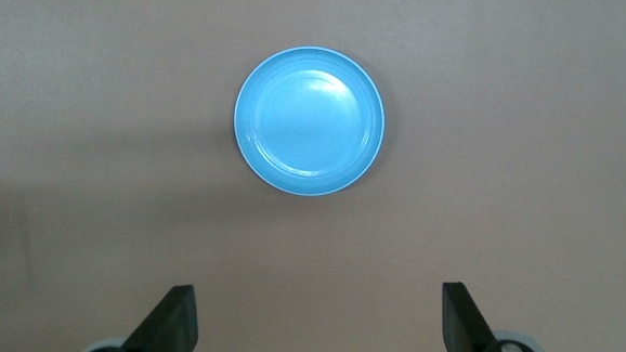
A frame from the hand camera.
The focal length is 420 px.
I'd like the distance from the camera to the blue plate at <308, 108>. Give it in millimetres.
I'd estimate 566 mm.

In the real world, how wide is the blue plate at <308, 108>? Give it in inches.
Roughly 7.7 in.

